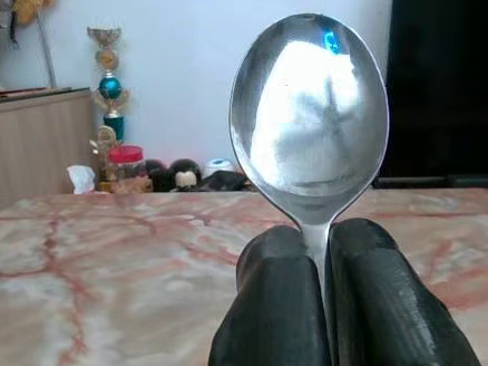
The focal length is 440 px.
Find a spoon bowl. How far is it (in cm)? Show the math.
Position in the image: (309, 106)
Edge pixels: (229, 106), (375, 175)
Size in pixels = √((375 - 229)² + (175 - 106)²) = 161 px
Physical size ≈ 4.1 cm
Distance from the camera = focal length · physical size / size in pixels = 440 · 4.1 / 161 = 11.2 cm
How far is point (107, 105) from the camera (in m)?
1.352
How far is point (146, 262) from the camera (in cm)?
56.3
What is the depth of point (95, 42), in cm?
131.0
